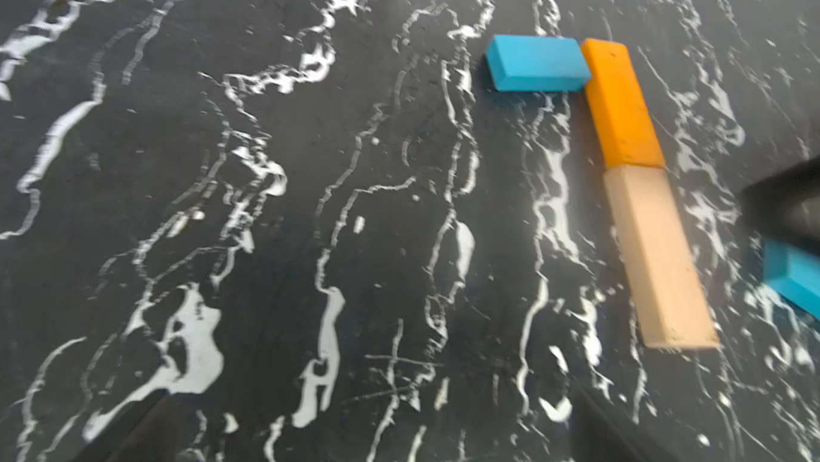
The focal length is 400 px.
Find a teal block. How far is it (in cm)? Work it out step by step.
Position in the image: (529, 63)
Edge pixels: (488, 63), (586, 63)
Apparent size = 586 - 488 = 98 px
True size ≈ 6.4 cm
Depth = focal length * true size / apparent size = 400 * 6.4 / 98 = 26.1 cm
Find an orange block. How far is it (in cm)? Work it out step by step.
Position in the image: (629, 143)
Edge pixels: (591, 113), (643, 98)
Apparent size = sqrt((643 - 591)^2 + (113 - 98)^2) = 54 px
True size ≈ 3.3 cm
Depth = focal length * true size / apparent size = 400 * 3.3 / 54 = 24.4 cm
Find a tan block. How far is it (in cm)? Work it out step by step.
Position in the image: (673, 316)
Edge pixels: (626, 269), (690, 249)
Apparent size = sqrt((690 - 626)^2 + (269 - 249)^2) = 67 px
True size ≈ 3.5 cm
Depth = focal length * true size / apparent size = 400 * 3.5 / 67 = 20.9 cm
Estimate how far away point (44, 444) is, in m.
0.140
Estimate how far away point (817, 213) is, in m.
0.261
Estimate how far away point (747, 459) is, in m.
0.187
